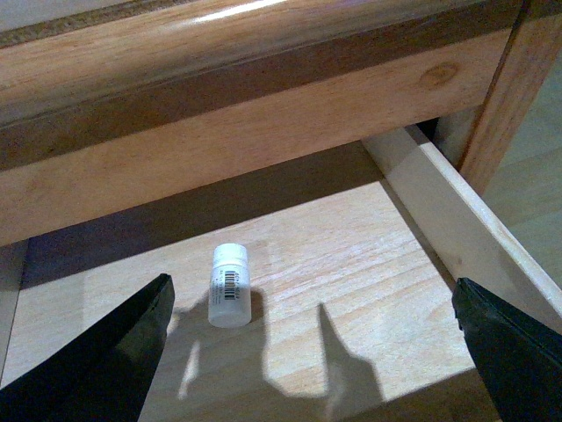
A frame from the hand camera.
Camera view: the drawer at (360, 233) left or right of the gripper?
right
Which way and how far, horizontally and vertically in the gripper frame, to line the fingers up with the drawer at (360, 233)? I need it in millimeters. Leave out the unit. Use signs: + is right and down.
59, 91
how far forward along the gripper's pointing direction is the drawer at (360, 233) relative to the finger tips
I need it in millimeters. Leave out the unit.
171
